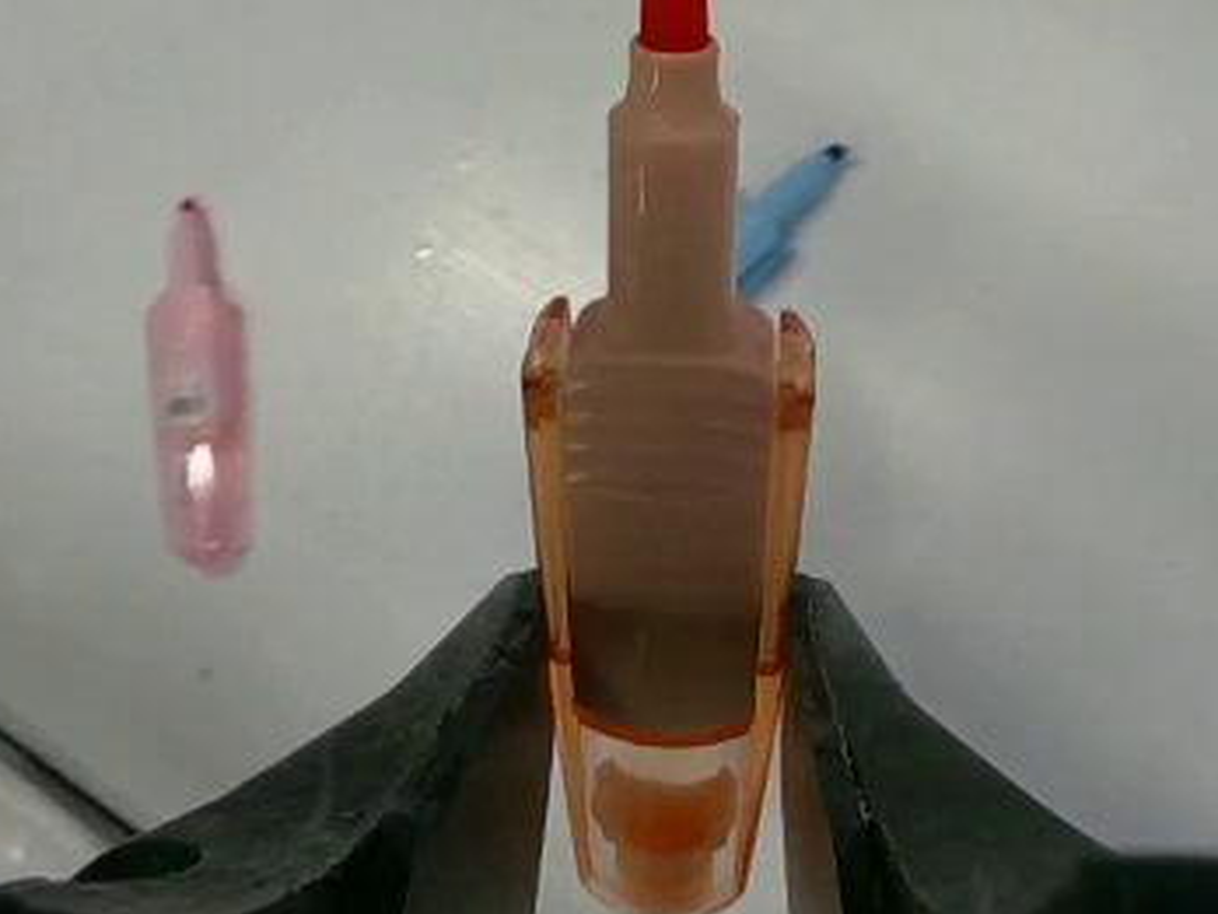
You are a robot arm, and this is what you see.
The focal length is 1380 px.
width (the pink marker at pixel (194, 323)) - 1.1 inches.
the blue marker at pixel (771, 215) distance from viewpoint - 15.8 inches.
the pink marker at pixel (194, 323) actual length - 4.6 inches.
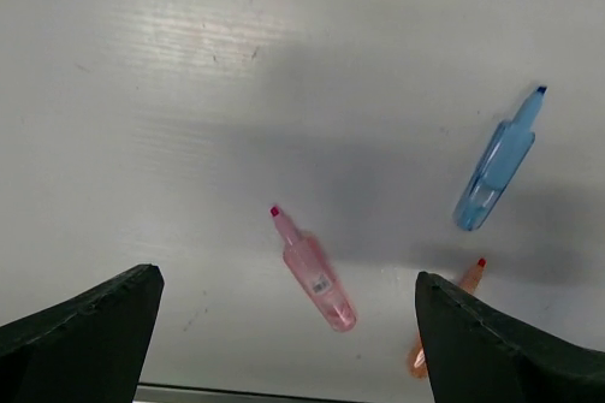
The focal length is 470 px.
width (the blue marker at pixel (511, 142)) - 1.0 inches.
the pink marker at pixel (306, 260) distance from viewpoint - 14.0 inches.
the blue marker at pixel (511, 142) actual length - 4.5 inches.
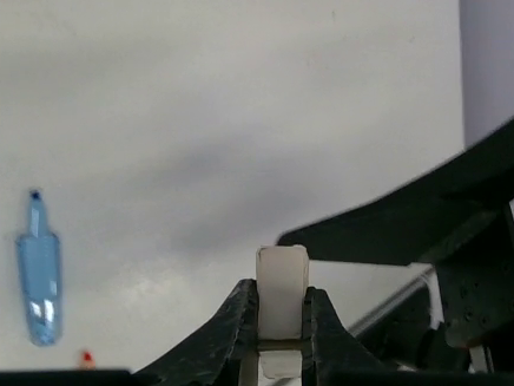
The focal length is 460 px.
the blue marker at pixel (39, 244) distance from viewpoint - 12.8 inches.
